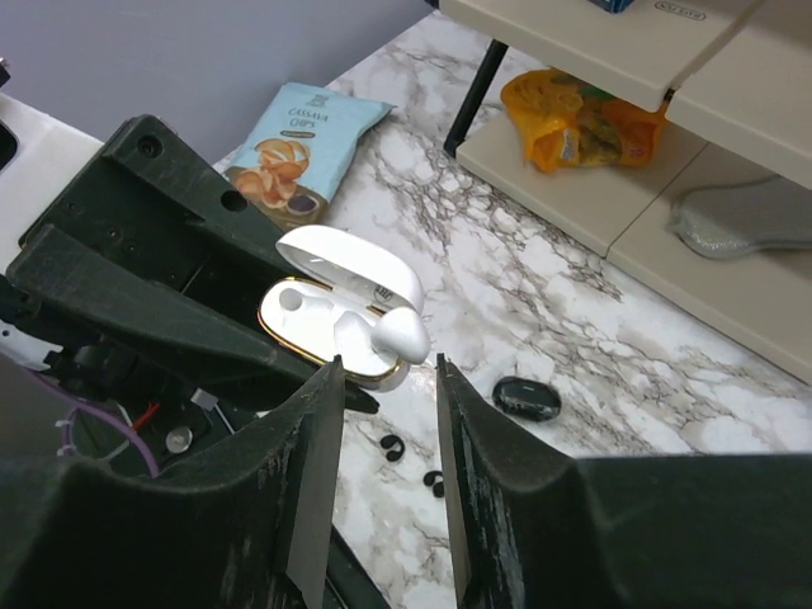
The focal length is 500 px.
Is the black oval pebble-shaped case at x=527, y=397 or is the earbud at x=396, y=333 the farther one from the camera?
The black oval pebble-shaped case is further.
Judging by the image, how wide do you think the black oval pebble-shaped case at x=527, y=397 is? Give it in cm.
Maybe 3.6 cm.
